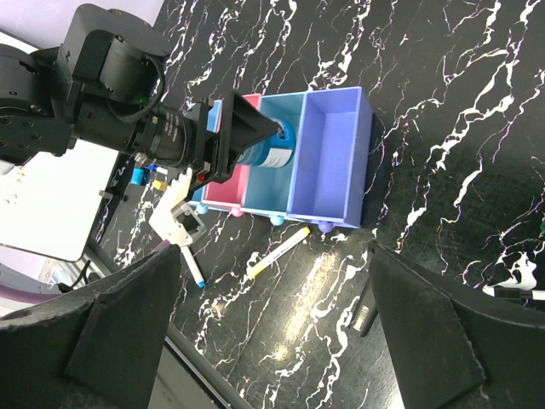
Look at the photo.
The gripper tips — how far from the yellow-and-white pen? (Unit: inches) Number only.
14.2

